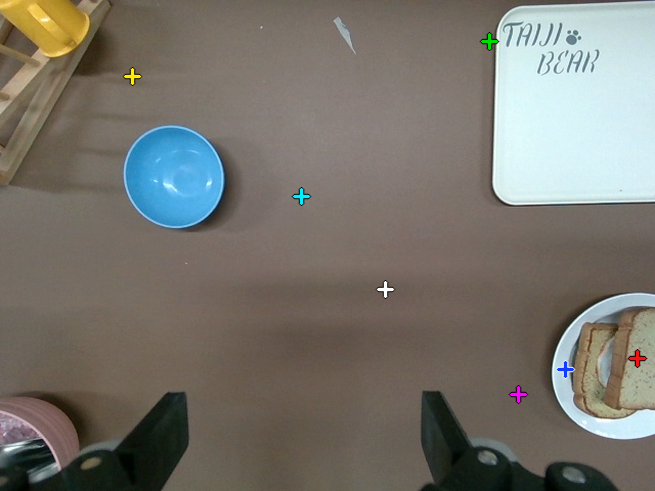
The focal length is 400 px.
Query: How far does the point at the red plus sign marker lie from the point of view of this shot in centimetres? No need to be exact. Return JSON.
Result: {"answer_cm": 53}
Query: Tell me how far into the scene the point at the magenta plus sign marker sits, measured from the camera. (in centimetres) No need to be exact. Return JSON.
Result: {"answer_cm": 60}
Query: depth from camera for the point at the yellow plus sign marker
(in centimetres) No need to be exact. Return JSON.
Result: {"answer_cm": 56}
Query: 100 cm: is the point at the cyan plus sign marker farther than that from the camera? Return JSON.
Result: {"answer": false}
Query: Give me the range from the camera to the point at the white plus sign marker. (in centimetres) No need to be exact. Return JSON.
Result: {"answer_cm": 59}
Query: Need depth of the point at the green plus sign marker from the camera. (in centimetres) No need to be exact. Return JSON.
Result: {"answer_cm": 54}
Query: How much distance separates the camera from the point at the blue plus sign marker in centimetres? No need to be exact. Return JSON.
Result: {"answer_cm": 58}
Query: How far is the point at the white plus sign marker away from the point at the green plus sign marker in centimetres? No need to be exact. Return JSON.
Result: {"answer_cm": 38}
